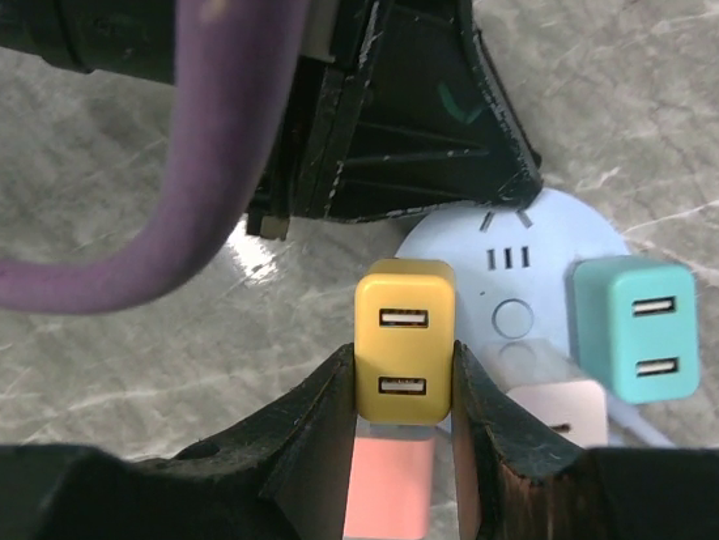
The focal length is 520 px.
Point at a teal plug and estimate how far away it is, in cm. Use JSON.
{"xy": [634, 302], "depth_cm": 14.7}
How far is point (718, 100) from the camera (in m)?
0.21
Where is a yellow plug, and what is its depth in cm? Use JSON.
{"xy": [404, 305], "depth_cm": 13.0}
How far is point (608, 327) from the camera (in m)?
0.15
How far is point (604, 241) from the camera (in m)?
0.19
